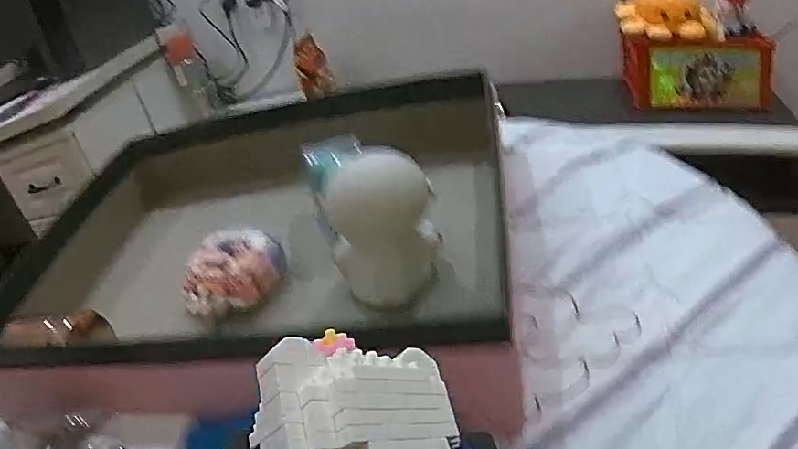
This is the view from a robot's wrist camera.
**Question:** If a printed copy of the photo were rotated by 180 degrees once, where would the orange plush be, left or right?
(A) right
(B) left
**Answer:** B

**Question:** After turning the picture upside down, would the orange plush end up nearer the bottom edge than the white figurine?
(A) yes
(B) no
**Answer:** A

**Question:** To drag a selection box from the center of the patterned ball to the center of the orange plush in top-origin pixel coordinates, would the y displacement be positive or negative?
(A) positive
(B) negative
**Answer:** B

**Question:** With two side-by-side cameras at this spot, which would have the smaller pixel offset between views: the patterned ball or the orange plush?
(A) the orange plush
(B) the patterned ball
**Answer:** A

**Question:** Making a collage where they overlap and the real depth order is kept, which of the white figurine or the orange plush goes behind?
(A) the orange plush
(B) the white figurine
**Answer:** A

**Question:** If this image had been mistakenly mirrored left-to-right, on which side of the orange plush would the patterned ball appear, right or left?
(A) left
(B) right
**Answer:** B

